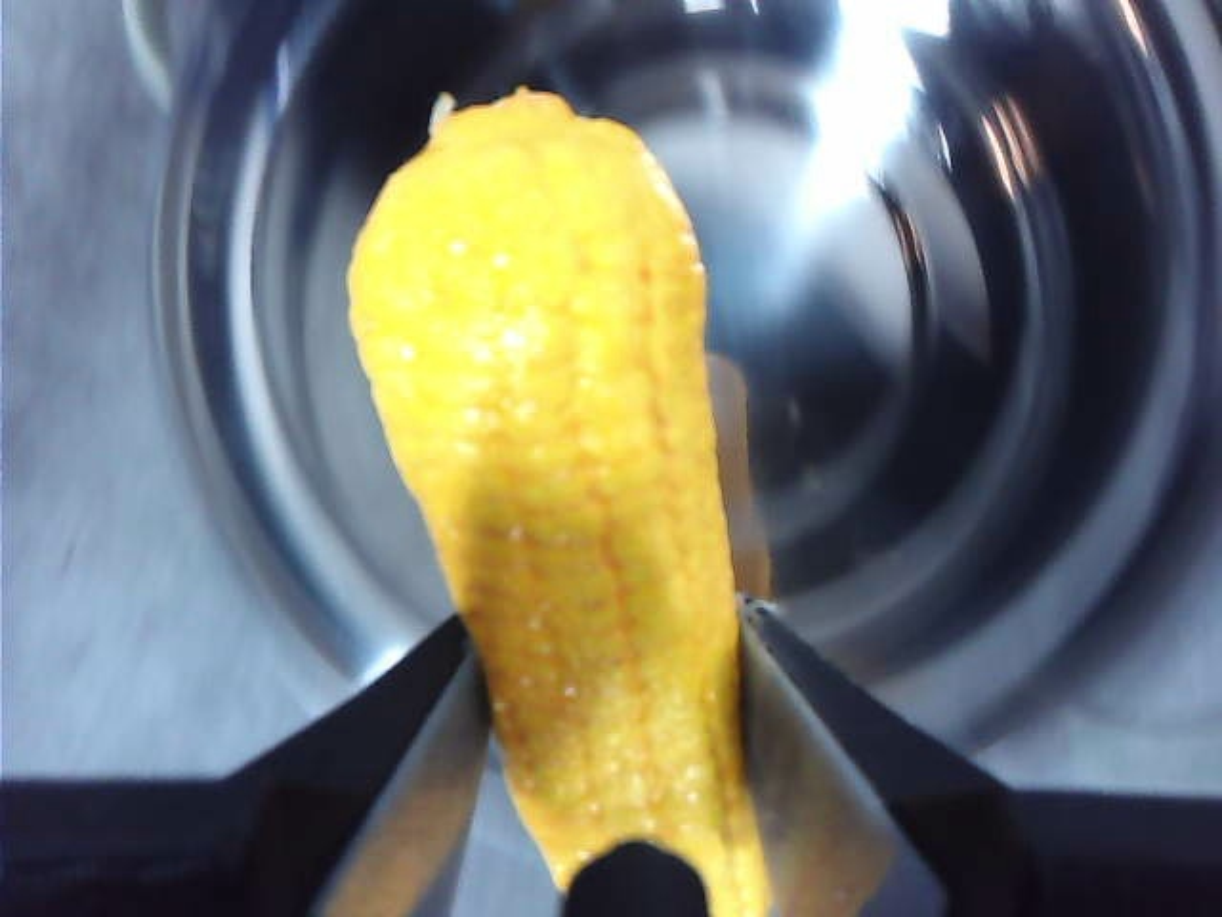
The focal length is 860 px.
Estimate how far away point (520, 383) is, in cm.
9.7
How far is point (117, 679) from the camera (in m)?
0.349
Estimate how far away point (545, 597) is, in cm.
10.7
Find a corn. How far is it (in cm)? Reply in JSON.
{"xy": [564, 574], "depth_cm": 10.6}
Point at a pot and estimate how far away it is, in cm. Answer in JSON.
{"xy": [917, 383], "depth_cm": 26.7}
